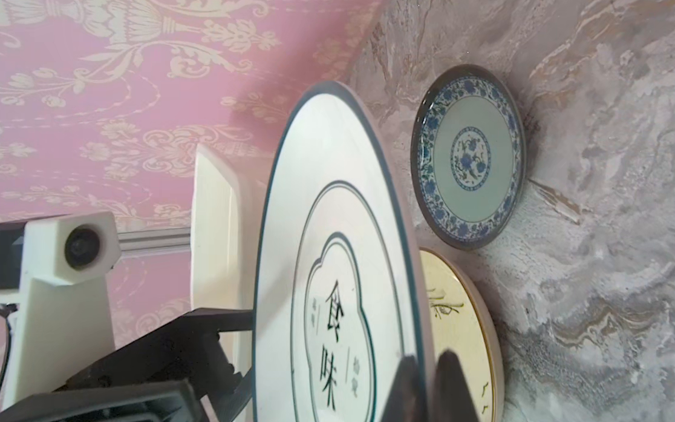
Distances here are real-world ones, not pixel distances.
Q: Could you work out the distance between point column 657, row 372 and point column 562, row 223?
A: 9.7cm
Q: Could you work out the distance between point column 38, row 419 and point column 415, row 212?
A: 32.5cm
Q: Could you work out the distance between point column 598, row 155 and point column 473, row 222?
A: 12.8cm
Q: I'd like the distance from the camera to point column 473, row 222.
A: Estimated at 34.8cm.
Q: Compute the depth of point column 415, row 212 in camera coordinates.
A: The depth is 44.4cm.
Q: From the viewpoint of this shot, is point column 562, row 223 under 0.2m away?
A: no
